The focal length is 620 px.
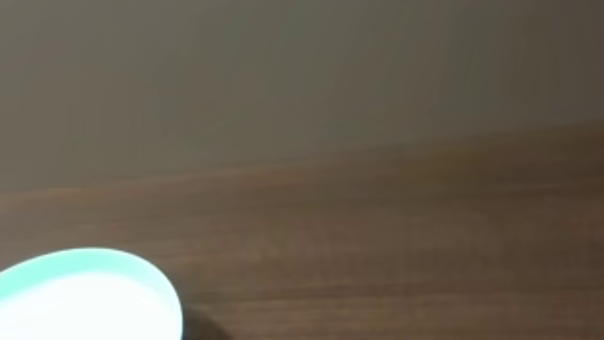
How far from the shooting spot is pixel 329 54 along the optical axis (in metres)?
0.592

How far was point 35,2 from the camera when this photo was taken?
55.9 cm

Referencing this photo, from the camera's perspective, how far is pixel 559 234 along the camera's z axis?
46.7cm

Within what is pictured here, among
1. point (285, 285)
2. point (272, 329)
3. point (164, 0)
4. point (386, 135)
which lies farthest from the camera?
point (386, 135)

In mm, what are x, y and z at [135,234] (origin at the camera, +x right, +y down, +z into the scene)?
(-147, 57, 529)

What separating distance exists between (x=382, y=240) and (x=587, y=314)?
0.142 meters

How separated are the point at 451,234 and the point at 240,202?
183 millimetres

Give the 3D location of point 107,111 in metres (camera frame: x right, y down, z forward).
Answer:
(-0.198, -0.060, 0.607)

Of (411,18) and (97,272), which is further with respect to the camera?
(411,18)

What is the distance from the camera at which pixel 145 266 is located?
0.395 metres

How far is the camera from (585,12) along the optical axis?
1.923 feet

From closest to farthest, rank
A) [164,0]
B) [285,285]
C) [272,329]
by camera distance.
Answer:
1. [272,329]
2. [285,285]
3. [164,0]

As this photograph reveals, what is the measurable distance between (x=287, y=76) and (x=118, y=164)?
0.652ft

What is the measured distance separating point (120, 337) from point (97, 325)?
0.077 feet

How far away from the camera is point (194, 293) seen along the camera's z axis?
439 mm

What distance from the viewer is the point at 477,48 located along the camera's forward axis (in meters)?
0.595

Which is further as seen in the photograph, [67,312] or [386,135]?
[386,135]

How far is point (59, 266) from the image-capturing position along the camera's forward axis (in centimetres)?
41.4

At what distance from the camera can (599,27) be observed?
0.592 meters

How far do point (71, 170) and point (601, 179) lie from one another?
48.6 centimetres

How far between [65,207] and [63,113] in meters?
0.099

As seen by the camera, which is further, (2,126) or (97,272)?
(2,126)

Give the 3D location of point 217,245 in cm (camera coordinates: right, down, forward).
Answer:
(-7.0, 6.2, 49.8)
